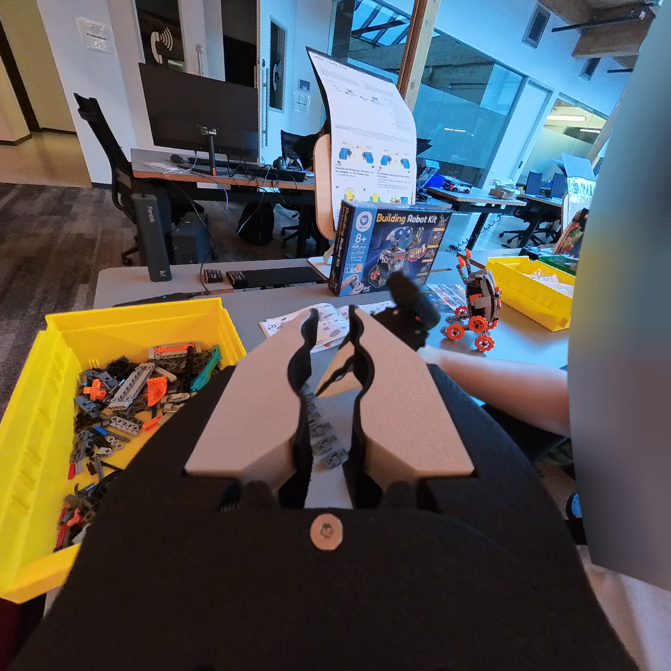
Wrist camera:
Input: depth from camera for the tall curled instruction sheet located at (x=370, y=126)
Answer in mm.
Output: Approximately 709 millimeters
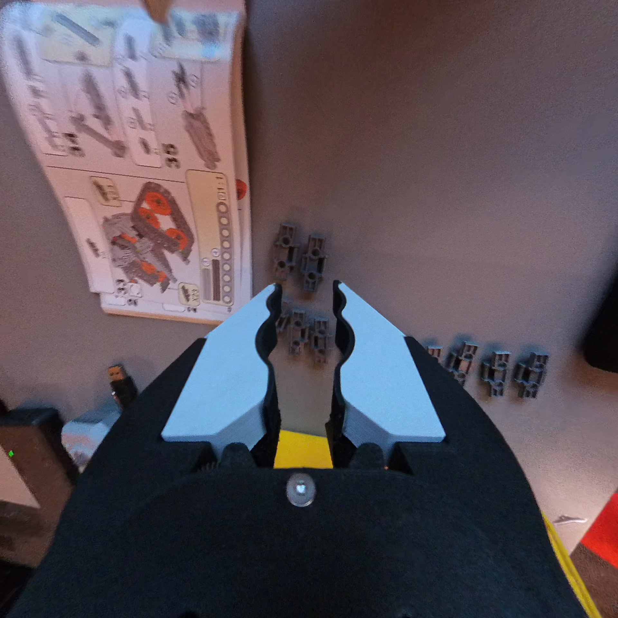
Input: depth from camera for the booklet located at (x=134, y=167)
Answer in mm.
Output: Approximately 157 millimeters
